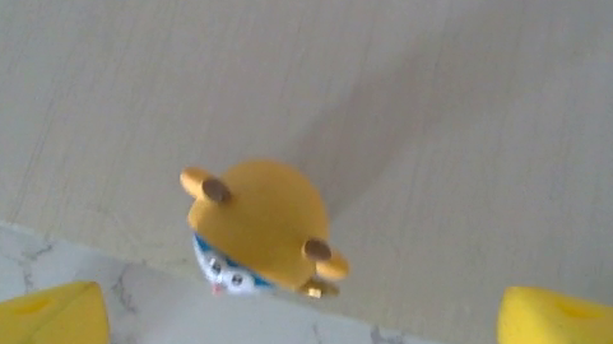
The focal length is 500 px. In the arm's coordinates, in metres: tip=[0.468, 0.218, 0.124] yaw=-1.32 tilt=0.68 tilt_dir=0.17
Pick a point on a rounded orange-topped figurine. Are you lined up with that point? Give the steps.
Rounded orange-topped figurine: pixel (258, 215)
Spot straight below the gripper: (299, 304)
Offset right in the image: about -0.009 m
Offset up in the image: about 0.018 m
Image right, in the arm's axes = (cos(yaw), sin(yaw)) = (cos(-1.32), sin(-1.32)) = (0.248, -0.969)
Image up, in the arm's axes = (-sin(yaw), cos(yaw)) = (0.969, 0.248)
Move = offset right * image right + offset up * image up = -0.009 * (0.248, -0.969) + 0.018 * (0.969, 0.248) = (0.015, 0.013) m
New position = tip + move = (0.468, 0.218) + (0.015, 0.013) = (0.483, 0.231) m
Length of the move = sqrt(0.015^2 + 0.013^2) = 0.01985 m
Lined up (within 0.02 m)? 0.01985 < 0.02, so yes
